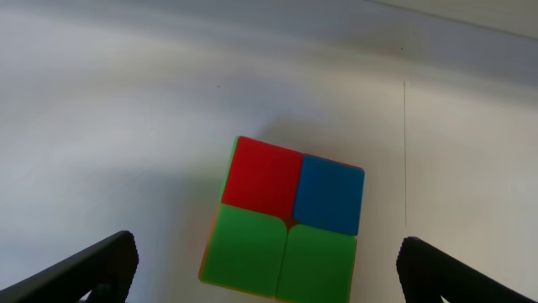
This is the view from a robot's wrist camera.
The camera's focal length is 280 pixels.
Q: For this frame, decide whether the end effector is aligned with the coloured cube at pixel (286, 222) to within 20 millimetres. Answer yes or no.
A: Yes
